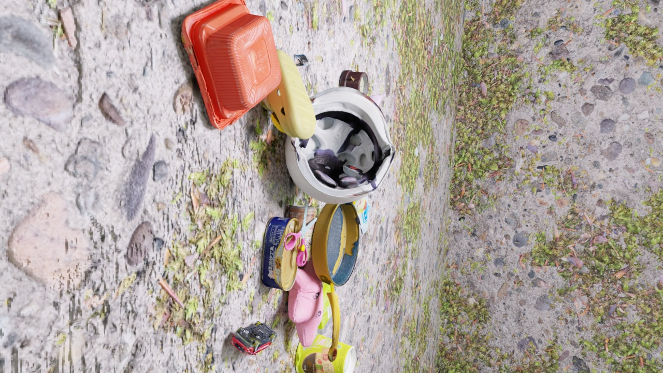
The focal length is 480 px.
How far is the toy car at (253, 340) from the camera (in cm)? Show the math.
Edge pixels: (266, 324), (240, 351)
True size parallel to the image plane ≈ 7.1 cm
Size in the image = sqrt((266 - 240)^2 + (351 - 324)^2) = 37 px
Depth = focal length * true size / size in the image = 480 * 7.1 / 37 = 92.1 cm
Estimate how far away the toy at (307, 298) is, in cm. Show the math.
Edge pixels: (307, 262), (306, 346)
True size parallel to the image plane ≈ 19.0 cm
Size in the image = sqrt((307 - 306)^2 + (346 - 262)^2) = 84 px
Depth = focal length * true size / size in the image = 480 * 19.0 / 84 = 108.6 cm
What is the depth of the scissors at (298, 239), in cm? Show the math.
Edge pixels: (306, 204), (298, 266)
True size parallel to the image plane ≈ 12.7 cm
Size in the image = sqrt((306 - 298)^2 + (266 - 204)^2) = 63 px
Depth = focal length * true size / size in the image = 480 * 12.7 / 63 = 96.8 cm
